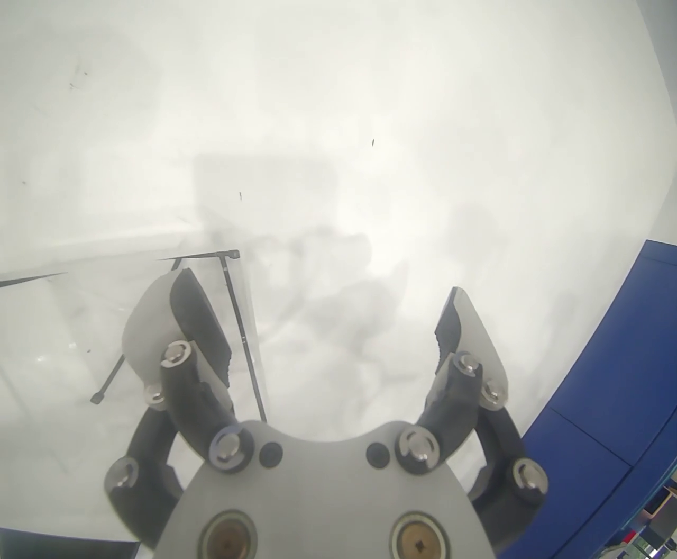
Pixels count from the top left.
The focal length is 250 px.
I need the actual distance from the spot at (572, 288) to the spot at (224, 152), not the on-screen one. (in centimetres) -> 35.2 centimetres.
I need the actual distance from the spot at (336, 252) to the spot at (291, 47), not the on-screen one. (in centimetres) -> 10.3 centimetres.
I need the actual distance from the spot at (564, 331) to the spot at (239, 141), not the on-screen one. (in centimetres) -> 38.5 centimetres.
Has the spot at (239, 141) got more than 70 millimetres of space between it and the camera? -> Yep.
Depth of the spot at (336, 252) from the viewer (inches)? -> 6.1 inches.
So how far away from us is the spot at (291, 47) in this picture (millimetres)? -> 113 millimetres.
